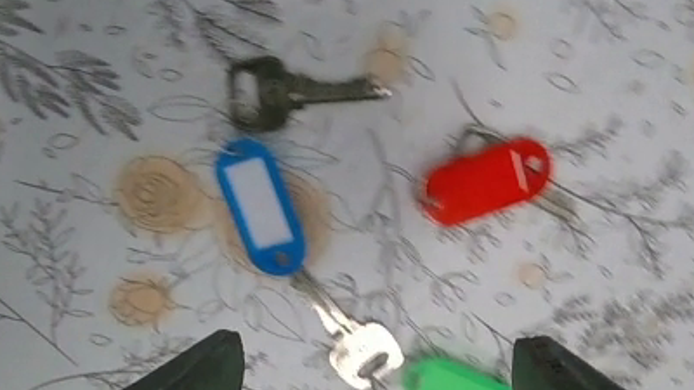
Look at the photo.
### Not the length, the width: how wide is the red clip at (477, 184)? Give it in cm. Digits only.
2.2

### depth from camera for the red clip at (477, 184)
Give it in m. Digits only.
0.232

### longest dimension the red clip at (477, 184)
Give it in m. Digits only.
0.047

